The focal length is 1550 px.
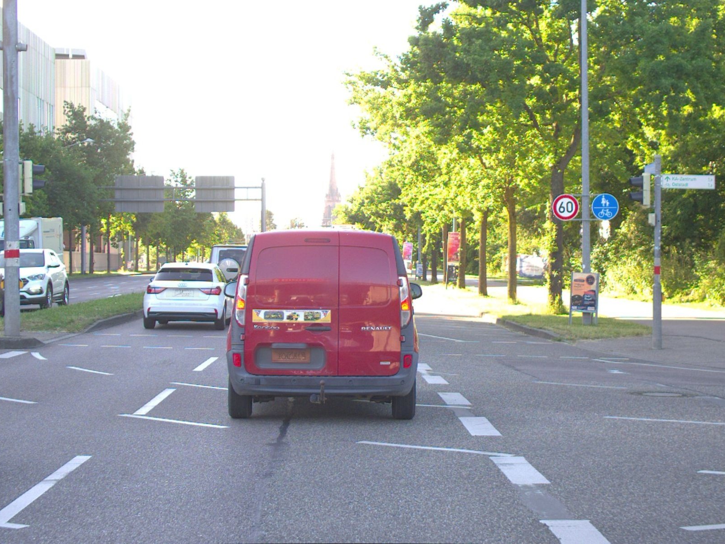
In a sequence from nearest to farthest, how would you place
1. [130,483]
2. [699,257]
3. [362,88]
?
[130,483] → [362,88] → [699,257]

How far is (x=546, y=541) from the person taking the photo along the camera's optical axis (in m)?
8.20

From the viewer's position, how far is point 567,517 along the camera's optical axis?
351 inches

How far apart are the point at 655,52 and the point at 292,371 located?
85.6 feet

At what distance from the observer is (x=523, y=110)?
41549mm

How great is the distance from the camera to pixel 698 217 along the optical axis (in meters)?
56.8

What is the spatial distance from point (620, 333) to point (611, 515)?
22.2m

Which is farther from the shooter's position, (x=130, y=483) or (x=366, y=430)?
(x=366, y=430)

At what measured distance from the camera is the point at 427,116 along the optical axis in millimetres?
49011

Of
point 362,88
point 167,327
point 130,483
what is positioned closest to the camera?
point 130,483

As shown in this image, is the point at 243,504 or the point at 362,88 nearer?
the point at 243,504

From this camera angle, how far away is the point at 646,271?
187 ft

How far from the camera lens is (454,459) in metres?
11.6

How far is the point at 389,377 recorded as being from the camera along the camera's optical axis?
44.2 ft

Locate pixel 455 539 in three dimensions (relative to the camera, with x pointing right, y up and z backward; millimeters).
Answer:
(490, -1401, -8214)

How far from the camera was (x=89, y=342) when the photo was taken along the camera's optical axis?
25842 millimetres

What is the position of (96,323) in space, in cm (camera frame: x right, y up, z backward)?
(-519, -100, -3017)

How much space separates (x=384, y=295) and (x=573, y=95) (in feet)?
91.4

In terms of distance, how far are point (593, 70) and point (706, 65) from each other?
6354mm

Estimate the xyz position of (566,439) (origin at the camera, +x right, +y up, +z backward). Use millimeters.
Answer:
(1706, -1386, -13014)

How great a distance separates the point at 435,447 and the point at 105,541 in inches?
175

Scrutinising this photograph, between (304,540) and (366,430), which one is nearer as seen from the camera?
(304,540)

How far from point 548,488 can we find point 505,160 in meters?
33.7
